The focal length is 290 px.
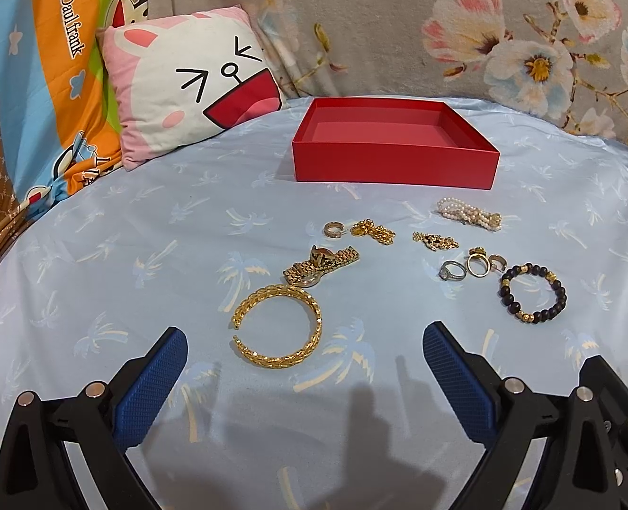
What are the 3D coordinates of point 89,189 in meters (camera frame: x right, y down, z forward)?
(-0.385, -0.108, 0.382)

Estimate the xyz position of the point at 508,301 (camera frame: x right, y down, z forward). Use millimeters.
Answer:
(139, 35, 172)

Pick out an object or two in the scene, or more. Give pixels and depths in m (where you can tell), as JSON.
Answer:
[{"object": "gold bangle", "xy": [277, 328]}, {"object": "gold watch", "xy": [320, 266], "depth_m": 0.210}, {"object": "pearl bracelet", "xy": [470, 213]}, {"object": "black bead bracelet", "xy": [534, 293]}, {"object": "empty red box", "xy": [396, 165], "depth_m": 0.300}, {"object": "cartoon cat pillow", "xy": [189, 81], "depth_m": 0.421}]

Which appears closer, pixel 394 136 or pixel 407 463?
pixel 407 463

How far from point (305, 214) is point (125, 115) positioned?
415 millimetres

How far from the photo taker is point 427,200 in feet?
0.938

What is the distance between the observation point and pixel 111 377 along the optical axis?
14.5 centimetres

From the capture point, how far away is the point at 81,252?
249 mm

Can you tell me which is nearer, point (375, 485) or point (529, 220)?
point (375, 485)

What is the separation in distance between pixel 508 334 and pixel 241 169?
1.143ft

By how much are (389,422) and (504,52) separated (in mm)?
656

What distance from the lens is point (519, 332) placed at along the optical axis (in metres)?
0.156

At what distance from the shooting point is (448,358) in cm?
9.2

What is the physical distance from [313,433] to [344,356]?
0.049 metres

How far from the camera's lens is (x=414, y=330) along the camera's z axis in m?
0.170

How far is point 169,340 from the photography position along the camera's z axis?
96 millimetres

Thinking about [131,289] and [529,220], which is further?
[529,220]

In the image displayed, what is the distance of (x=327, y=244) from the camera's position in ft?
0.782
